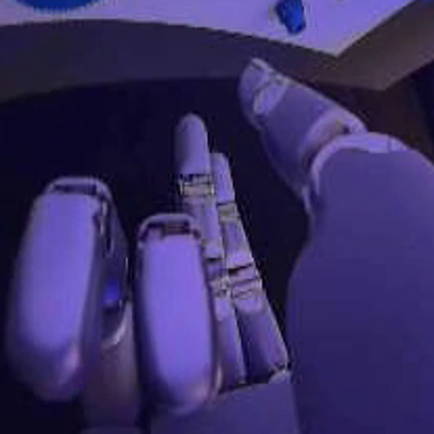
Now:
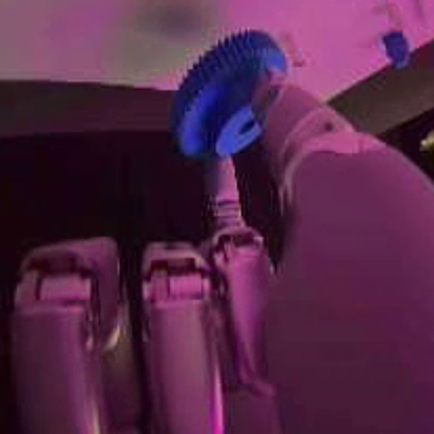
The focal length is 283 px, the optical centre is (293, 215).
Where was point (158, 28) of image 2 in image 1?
out of view
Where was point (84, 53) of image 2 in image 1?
out of view
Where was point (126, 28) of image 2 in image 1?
out of view
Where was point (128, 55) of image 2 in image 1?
out of view
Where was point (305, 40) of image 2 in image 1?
out of view
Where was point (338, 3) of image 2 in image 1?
out of view
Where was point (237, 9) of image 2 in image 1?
out of view
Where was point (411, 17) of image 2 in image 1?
out of view
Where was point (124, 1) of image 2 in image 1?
out of view
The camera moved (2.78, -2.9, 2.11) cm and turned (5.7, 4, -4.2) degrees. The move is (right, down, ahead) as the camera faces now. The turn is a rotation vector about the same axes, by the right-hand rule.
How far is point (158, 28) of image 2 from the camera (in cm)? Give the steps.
Same point in image 1: out of view, so can't triangulate
Depth by eye ≈ 12.2 cm
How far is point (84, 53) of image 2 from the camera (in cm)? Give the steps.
Same point in image 1: out of view, so can't triangulate
Depth by eye ≈ 11.1 cm
